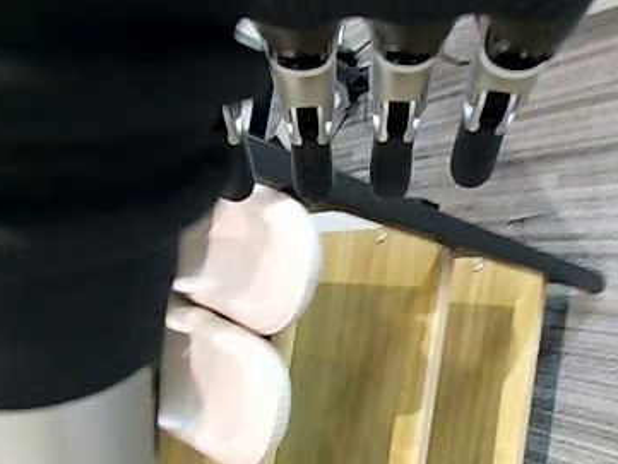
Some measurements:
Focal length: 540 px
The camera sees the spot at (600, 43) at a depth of 70.8 cm.
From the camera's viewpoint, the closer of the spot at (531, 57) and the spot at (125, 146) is the spot at (125, 146).
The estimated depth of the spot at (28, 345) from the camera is 4.5 cm.
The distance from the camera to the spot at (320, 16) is 7.7 cm.
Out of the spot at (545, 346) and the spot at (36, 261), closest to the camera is the spot at (36, 261).
